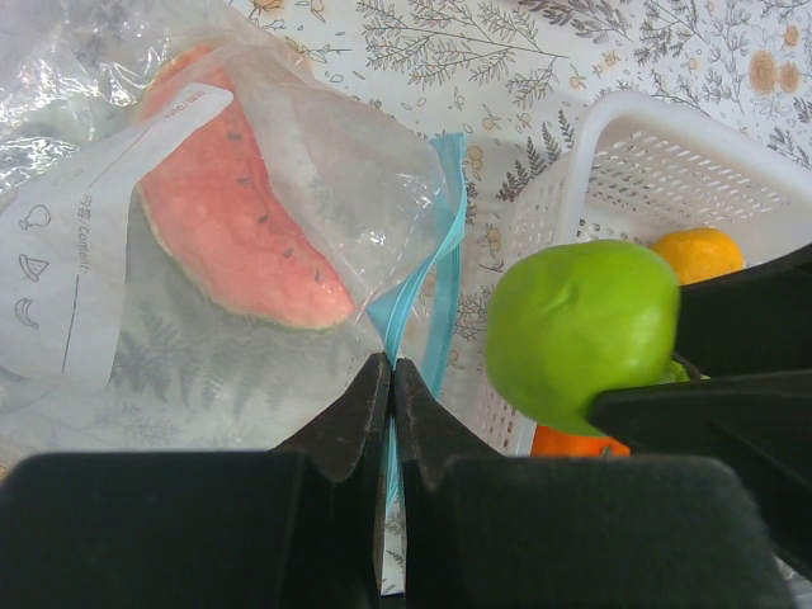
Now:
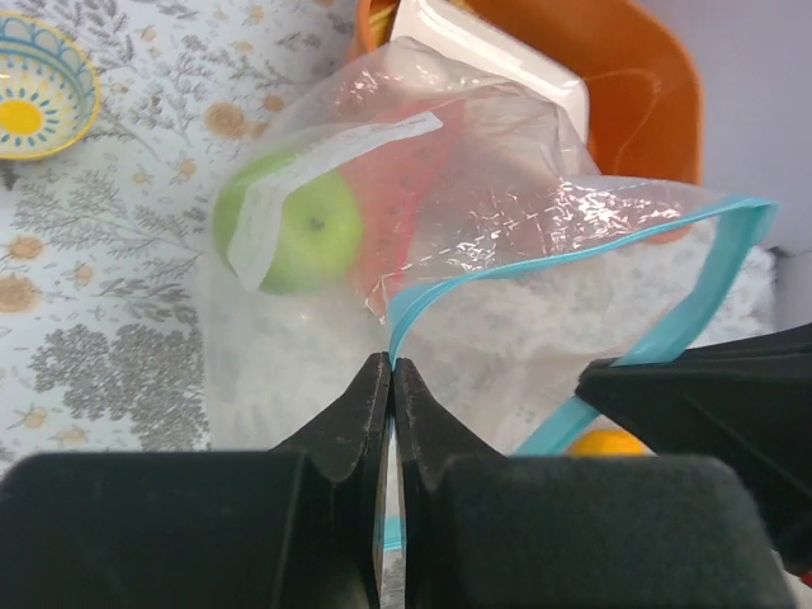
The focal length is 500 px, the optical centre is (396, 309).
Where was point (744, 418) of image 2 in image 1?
moved
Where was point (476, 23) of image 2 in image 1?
out of view
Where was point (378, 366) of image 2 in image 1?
on the gripper
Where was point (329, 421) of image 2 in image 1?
on the gripper
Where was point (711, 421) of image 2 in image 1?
moved
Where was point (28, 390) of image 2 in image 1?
out of view
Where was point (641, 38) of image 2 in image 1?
out of view
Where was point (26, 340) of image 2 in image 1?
out of view
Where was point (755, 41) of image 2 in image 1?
out of view
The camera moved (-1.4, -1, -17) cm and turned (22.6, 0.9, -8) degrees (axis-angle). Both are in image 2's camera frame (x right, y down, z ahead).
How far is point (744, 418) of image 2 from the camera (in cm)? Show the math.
In image 1: it moved, so can't triangulate
Estimated depth ≈ 16.6 cm
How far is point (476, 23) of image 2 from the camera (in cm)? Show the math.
In image 1: out of view, so can't triangulate
Estimated depth ≈ 53.5 cm
